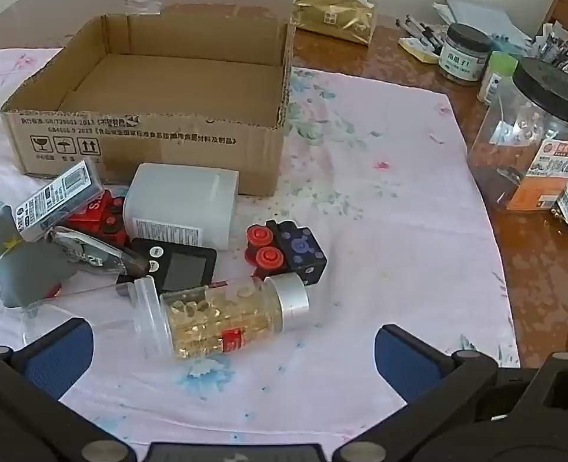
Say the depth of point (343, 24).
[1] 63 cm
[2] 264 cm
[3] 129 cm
1
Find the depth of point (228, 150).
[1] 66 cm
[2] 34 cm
2
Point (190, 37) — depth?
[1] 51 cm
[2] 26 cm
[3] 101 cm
1
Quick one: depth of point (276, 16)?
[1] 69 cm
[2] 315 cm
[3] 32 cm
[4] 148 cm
1
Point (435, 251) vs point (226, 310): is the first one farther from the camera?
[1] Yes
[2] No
1
